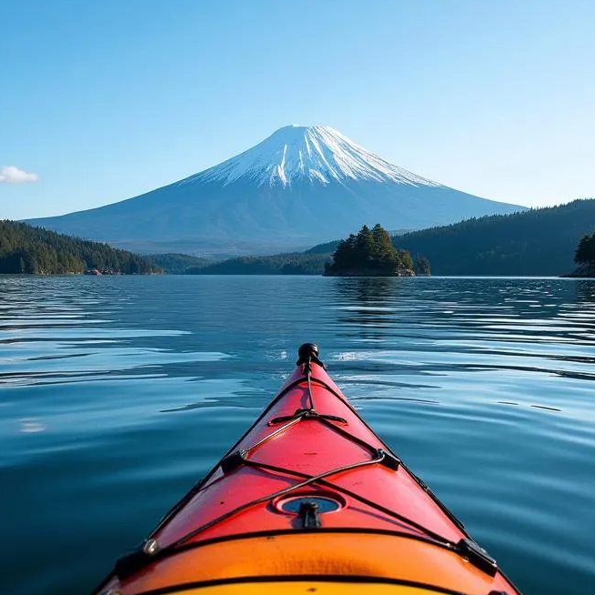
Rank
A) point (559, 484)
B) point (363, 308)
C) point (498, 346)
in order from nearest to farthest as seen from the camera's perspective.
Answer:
point (559, 484) < point (498, 346) < point (363, 308)

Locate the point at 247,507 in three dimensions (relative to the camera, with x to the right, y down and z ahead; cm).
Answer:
(-25, 103, 307)

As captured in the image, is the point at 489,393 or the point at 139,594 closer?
the point at 139,594

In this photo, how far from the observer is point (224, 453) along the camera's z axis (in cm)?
702

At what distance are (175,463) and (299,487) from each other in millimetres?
3540

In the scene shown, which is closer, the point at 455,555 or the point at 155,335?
the point at 455,555

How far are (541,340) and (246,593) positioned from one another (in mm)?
16321

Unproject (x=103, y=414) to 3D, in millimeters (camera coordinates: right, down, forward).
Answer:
(-2713, 1637, 8763)

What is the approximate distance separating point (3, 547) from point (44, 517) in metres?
0.55

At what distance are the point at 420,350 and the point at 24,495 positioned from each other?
11.2 meters

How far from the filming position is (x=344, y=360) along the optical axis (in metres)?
14.0

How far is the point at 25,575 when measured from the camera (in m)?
4.18

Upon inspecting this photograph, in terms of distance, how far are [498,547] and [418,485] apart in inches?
46.3

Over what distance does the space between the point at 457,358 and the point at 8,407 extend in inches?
366

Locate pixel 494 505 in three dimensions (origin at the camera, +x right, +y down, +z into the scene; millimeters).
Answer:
(1709, 1804, 5396)

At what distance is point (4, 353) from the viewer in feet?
47.5

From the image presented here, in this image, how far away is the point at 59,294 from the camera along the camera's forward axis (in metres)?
46.6

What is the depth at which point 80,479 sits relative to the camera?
20.1ft

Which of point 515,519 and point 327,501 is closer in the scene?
point 327,501

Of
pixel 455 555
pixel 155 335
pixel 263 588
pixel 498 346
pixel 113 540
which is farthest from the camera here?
pixel 155 335

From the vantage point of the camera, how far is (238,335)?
19.3m

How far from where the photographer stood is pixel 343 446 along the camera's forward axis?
439 cm

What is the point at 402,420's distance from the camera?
8.45 metres
